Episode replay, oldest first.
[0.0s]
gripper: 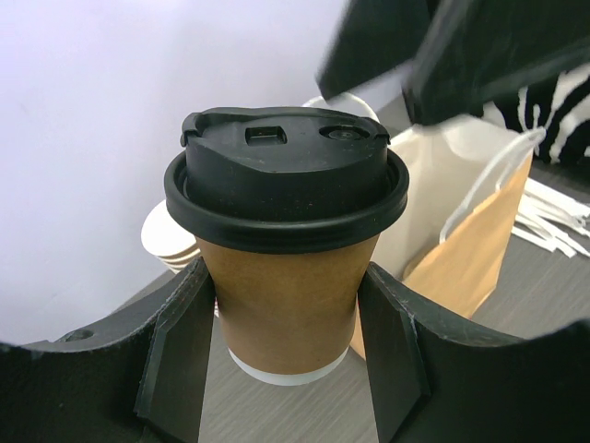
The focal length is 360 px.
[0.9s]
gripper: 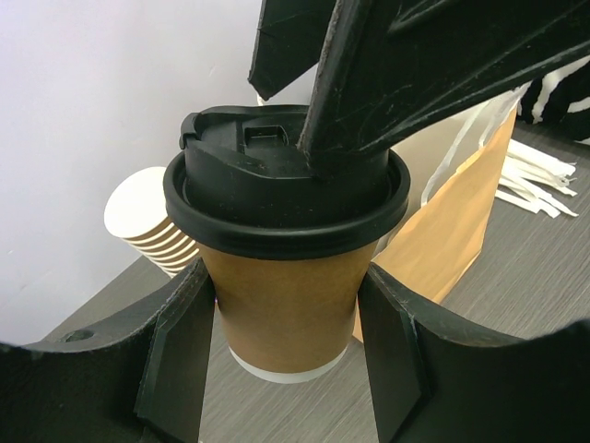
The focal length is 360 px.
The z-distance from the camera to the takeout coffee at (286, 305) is 4.7 in.
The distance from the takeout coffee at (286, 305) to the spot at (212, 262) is 1.1 in.
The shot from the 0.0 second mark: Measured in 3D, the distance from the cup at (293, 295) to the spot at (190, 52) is 22.1 in.
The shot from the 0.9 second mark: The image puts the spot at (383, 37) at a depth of 3.0 in.
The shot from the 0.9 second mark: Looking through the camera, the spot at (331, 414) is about 17.6 in away.
